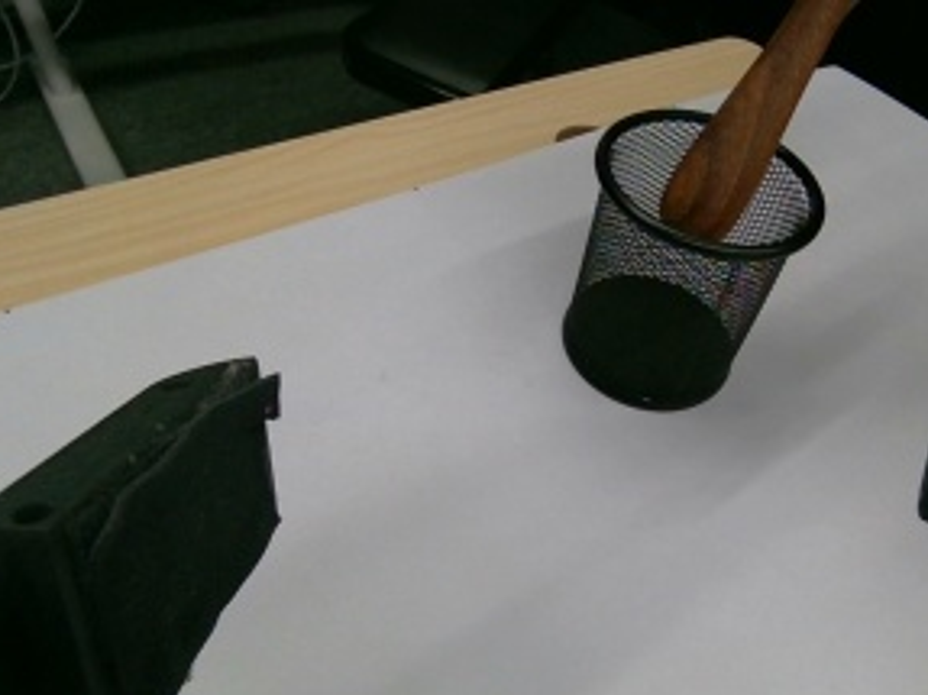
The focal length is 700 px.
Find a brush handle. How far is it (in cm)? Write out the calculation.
Location: (748, 114)
Endpoints: (731, 93), (784, 124)
Apparent span = √((784 − 731)² + (124 − 93)²) = 61 px
Actual span ≈ 2.2 cm
Depth = focal length × actual span / apparent span = 700 × 2.2 / 61 = 25.2 cm
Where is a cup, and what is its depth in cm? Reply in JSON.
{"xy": [693, 266], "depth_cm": 25.3}
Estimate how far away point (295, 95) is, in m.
1.561
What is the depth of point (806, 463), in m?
0.315
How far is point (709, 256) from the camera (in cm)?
24.6
